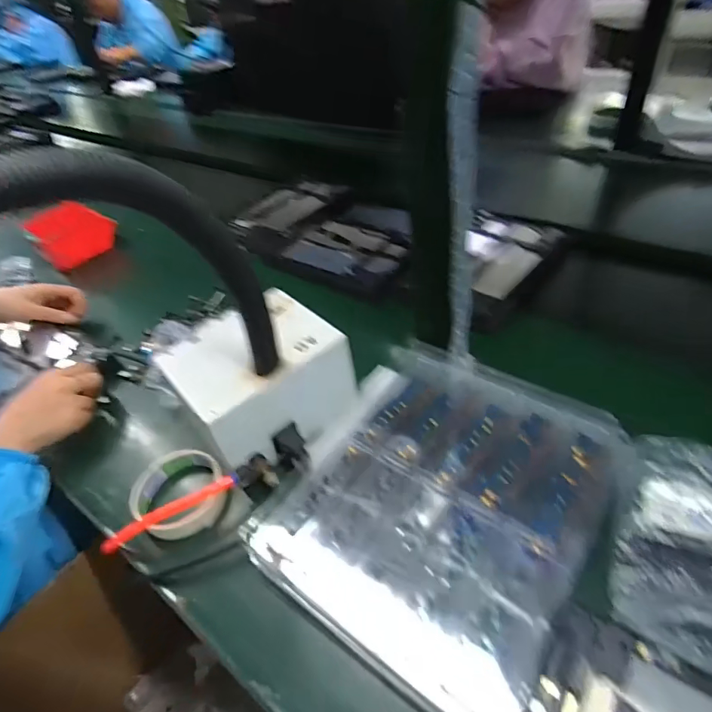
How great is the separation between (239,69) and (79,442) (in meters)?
1.41

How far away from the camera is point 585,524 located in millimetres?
376

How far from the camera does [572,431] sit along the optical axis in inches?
16.75

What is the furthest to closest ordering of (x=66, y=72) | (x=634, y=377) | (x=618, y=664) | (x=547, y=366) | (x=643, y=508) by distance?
1. (x=66, y=72)
2. (x=547, y=366)
3. (x=634, y=377)
4. (x=643, y=508)
5. (x=618, y=664)

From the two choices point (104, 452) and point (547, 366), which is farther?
point (547, 366)

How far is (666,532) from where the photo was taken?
36.8cm

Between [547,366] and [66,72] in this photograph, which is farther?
[66,72]

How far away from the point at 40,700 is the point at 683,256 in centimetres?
142.5

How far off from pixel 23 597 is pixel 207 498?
0.35 meters

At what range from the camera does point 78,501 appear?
49.7cm

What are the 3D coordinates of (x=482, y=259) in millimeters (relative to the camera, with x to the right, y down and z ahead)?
(184, -140, 679)

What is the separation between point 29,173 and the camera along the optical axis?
0.23m

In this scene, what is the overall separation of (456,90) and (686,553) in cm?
38.6

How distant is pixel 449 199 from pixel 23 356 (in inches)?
23.27

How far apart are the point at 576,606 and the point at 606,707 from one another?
0.194 ft

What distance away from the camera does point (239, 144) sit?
5.536 feet

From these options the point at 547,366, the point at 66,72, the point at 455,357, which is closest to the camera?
the point at 455,357

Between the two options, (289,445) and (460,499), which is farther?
(289,445)

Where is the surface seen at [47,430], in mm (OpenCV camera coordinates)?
(-332, 80, 500)

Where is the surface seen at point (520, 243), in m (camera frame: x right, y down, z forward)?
(0.240, -0.163, 0.679)

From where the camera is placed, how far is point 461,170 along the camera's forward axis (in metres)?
0.36

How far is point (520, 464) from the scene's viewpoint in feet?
1.34

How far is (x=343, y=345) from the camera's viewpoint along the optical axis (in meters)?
0.46
